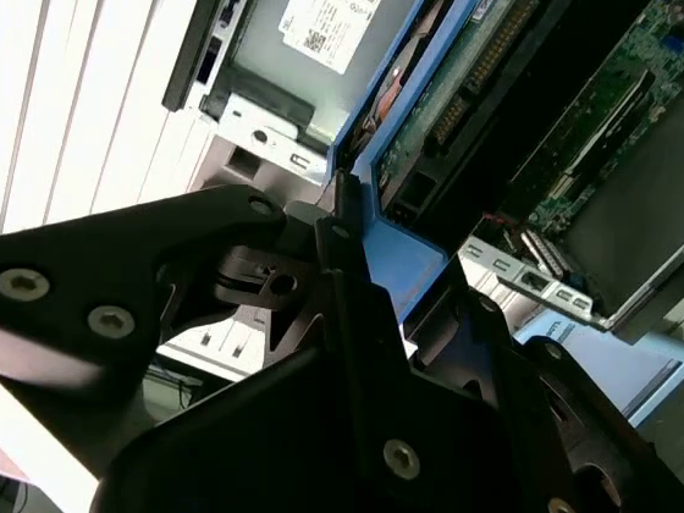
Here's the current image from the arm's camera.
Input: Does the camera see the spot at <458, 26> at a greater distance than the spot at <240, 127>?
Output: No.
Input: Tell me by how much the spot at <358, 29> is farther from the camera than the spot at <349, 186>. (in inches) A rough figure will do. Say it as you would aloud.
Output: Four inches.
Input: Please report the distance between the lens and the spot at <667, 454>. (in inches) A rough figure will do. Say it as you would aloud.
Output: Seventy-four inches.
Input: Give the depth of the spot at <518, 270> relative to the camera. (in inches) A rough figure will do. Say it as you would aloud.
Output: Thirteen inches.
